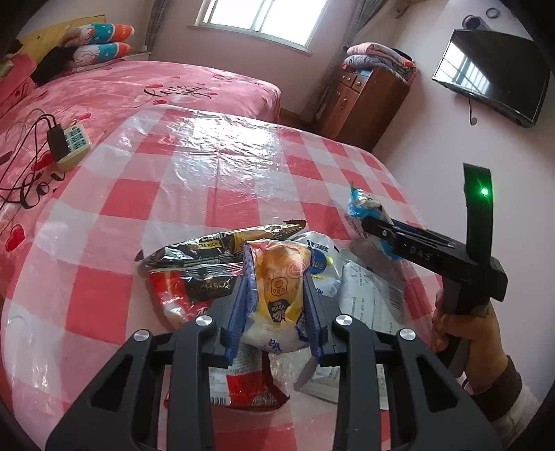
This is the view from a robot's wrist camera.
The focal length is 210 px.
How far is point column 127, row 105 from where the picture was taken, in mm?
495 mm
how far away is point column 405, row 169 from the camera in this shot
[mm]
1023 mm
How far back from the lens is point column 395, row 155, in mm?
1150 mm
